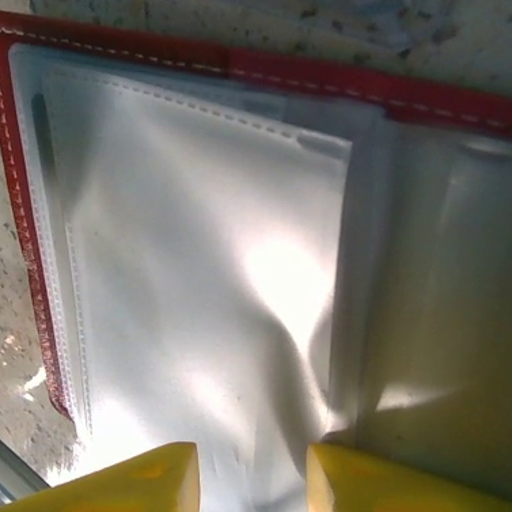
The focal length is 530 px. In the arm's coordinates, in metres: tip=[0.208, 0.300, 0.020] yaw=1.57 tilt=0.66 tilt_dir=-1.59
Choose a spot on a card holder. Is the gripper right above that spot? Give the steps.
Card holder: pixel (489, 109)
Spot straight below the gripper: (270, 452)
Error right in the image: about 0.027 m
Error up in the image: about 0.063 m
Image right, in the arm's axes = (cos(yaw), sin(yaw)) = (cos(1.57), sin(1.57)) = (0.001, 1.000)
Image up, in the arm's axes = (-sin(yaw), cos(yaw)) = (-1.000, 0.001)
Move = error right * image right + error up * image up = 0.027 * (0.001, 1.000) + 0.063 * (-1.000, 0.001) = (-0.063, 0.027) m
Goal = tip + move = (0.208, 0.300) + (-0.063, 0.027) = (0.145, 0.327) m
Length of the move = sqrt((-0.063)^2 + 0.027^2) = 0.069 m
Lined up (within 0.02 m)? 0.069 >= 0.02, so no
